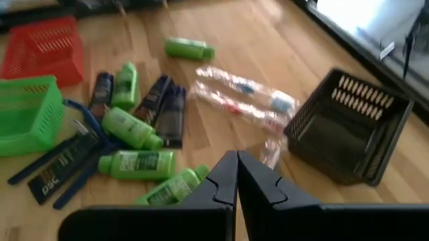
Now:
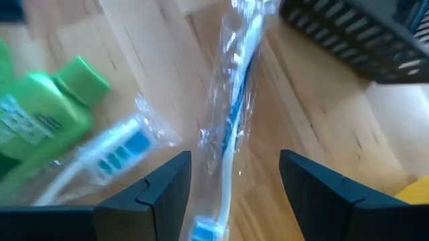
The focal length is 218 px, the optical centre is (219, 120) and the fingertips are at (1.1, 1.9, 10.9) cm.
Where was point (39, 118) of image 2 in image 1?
[188, 184]
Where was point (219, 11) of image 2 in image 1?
[259, 148]
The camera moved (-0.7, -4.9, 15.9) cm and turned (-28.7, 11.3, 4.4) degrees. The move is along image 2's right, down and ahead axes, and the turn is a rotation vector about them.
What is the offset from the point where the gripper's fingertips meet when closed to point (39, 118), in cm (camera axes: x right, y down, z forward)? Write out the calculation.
Match in image 1: (188, 184)
Lens distortion: small
Corrected for the turn = (188, 184) rotated by (28.7, -11.3, -4.4) degrees = (144, 76)
Shift in x = 144 - 39 = 105 px
Pixels from centre = 144 - 219 = -75 px
Depth = (focal length · move right - pixels from centre · move ahead) / shift = (218 · (-0.7) - (-75) · 15.9) / 105 = (-152.6 - (-1192.5)) / 105 = 1039.9 / 105 = 9.9 cm
Right of the camera = (x - centre x) · depth / focal length = (39 - 219) · 9.9 / 218 = -8.2 cm
Down from the camera = (y - centre y) · depth / focal length = (118 - 120) · 9.9 / 218 = -0.1 cm
From the fingertips = (right, down, depth) - fingertips = (-8.2, -0.1, 9.9) - (1.1, 1.9, 10.9) = (-9.3, -2.0, -1.0) cm
Between the fingers? no
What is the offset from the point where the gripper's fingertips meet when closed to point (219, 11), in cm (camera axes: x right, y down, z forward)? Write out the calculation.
Match in image 1: (259, 148)
Lens distortion: small, but there's too little parallax to triangulate reliably
Estimated depth ≈ 14.2 cm
Right of the camera = (x - centre x) · depth / focal length = (219 - 219) · 14.2 / 218 = 0.0 cm
Down from the camera = (y - centre y) · depth / focal length = (11 - 120) · 14.2 / 218 = -7.1 cm
From the fingertips = (right, down, depth) - fingertips = (0.0, -7.1, 14.2) - (1.1, 1.9, 10.9) = (-1.1, -9.0, 3.3) cm
Between the fingers? no
